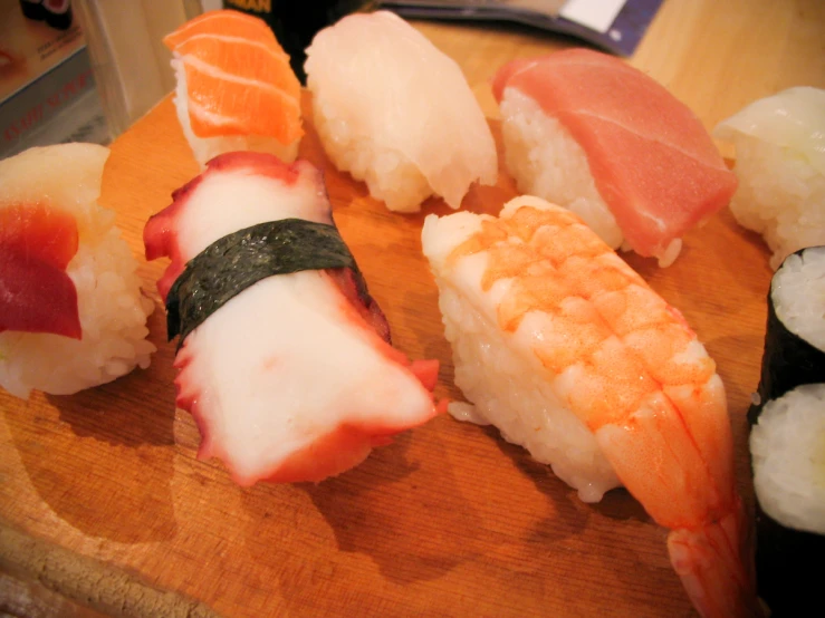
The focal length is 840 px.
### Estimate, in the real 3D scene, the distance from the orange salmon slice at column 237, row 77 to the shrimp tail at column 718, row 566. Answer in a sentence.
It's about 16.1 centimeters.

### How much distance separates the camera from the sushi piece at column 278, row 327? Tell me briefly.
About 15.4 centimeters from the camera.

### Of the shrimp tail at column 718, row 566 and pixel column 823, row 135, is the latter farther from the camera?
yes

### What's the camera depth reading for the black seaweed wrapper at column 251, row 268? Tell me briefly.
Looks like 16.2 centimeters.

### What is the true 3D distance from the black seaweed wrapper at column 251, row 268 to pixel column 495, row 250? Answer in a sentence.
The distance is about 4.9 centimeters.

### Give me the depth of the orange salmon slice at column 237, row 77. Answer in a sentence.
It's roughly 21.8 centimeters from the lens.

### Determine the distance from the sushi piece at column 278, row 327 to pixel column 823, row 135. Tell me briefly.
14.4 centimeters or so.

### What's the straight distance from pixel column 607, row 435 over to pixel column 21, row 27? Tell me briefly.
Approximately 22.7 centimeters.

